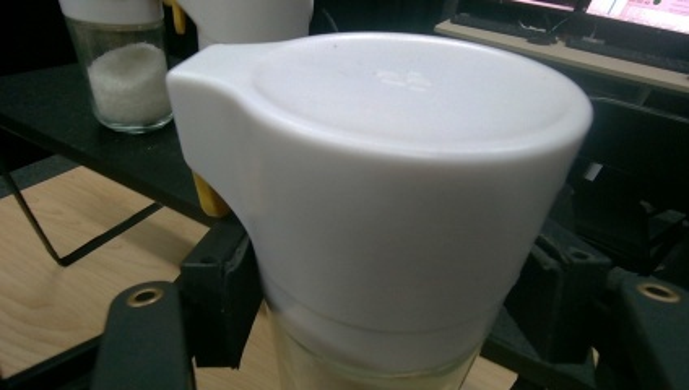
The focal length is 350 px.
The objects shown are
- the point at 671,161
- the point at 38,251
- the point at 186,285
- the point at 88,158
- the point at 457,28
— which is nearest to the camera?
the point at 186,285

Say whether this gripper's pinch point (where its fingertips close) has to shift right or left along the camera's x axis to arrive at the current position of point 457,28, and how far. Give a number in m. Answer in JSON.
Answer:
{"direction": "right", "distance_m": 0.436}

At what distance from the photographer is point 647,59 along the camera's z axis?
4.236 ft

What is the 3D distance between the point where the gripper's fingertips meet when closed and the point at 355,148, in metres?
0.067

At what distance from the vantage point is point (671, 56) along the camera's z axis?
1376 mm

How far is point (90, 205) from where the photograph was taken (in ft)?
1.516

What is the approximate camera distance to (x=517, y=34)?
1360 mm

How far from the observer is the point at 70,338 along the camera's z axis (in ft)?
1.065

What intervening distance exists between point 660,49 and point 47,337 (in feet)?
6.472

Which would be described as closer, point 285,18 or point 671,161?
point 285,18

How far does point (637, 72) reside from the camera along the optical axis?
1.209m

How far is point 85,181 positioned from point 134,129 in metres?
0.310

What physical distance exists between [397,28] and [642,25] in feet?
3.443

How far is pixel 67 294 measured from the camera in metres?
0.358

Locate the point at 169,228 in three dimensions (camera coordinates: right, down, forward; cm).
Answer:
(-22.3, 4.3, 45.1)

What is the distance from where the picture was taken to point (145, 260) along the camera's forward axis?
1.331ft

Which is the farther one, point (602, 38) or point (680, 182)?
point (602, 38)

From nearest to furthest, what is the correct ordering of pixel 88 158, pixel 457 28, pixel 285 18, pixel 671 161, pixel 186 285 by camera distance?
pixel 186 285
pixel 285 18
pixel 88 158
pixel 671 161
pixel 457 28

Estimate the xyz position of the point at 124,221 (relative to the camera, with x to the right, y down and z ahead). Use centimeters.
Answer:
(-27.7, 3.4, 44.4)

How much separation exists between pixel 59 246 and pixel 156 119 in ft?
0.838

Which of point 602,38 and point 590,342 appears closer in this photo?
point 590,342

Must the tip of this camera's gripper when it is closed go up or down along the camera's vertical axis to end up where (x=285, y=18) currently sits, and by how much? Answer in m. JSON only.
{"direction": "up", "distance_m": 0.096}

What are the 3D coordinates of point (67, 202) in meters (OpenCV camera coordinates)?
(-0.361, 0.010, 0.458)

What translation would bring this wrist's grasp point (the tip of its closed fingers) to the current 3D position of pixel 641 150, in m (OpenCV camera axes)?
(0.671, -0.108, 0.690)

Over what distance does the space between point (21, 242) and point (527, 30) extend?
1.661m

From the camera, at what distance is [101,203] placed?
466 mm

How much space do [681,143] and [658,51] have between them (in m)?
0.908
